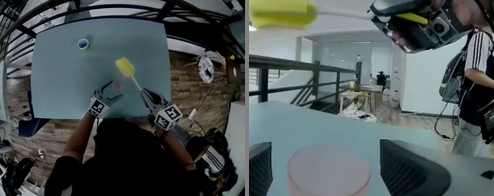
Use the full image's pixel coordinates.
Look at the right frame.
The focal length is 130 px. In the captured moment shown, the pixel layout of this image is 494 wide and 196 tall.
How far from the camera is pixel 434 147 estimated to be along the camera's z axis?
39.5 centimetres

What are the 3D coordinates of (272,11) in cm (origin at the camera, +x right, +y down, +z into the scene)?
(-11.0, -10.2, 10.1)

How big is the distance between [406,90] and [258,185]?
3730 millimetres

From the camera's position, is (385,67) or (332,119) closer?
(332,119)

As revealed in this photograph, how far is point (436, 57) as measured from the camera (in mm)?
3379

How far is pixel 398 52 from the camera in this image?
448.8 centimetres

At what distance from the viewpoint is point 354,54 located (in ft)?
16.12

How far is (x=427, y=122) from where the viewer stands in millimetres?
3268

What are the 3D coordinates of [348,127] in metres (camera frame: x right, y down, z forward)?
(-0.080, 0.108, 0.465)

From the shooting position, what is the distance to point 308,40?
4404 millimetres

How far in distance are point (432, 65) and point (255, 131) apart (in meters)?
3.83

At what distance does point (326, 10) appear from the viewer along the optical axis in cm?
13.5

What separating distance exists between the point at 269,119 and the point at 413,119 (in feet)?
10.91

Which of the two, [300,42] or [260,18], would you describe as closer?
[260,18]

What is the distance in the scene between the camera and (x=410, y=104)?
371.8 cm

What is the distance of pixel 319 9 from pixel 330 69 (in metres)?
1.62

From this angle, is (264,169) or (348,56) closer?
(264,169)
